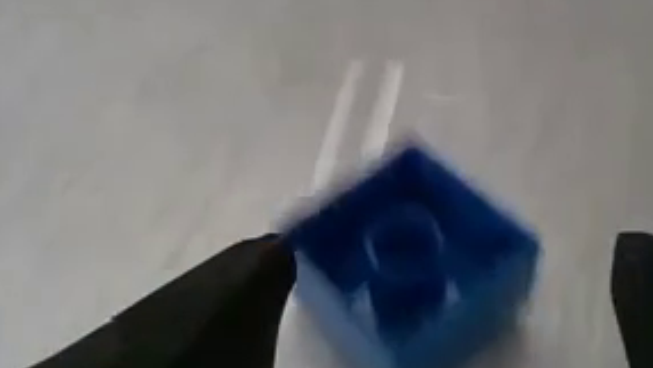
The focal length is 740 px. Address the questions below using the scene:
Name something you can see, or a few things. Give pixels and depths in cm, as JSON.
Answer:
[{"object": "blue block", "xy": [414, 266], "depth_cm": 12.5}]

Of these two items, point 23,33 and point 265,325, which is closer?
point 265,325

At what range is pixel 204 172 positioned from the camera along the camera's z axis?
0.556 ft

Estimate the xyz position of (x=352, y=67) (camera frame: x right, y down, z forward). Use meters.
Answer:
(0.007, -0.030, 0.187)

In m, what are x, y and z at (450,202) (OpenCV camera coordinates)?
(0.022, 0.003, 0.132)

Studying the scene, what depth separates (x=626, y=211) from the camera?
149mm

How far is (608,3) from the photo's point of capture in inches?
7.59

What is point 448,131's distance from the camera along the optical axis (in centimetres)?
16.9

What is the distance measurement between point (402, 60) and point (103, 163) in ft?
0.253

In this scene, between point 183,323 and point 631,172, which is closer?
point 183,323

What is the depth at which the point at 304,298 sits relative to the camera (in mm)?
138

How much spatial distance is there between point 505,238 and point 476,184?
0.115 feet

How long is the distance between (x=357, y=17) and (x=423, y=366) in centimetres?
10.8

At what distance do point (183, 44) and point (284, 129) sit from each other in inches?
1.79

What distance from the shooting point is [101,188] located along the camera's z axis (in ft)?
0.558

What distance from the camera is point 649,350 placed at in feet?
0.304

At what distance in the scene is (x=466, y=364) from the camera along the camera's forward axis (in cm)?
13.3

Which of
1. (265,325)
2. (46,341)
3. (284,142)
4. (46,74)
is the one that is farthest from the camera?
(46,74)
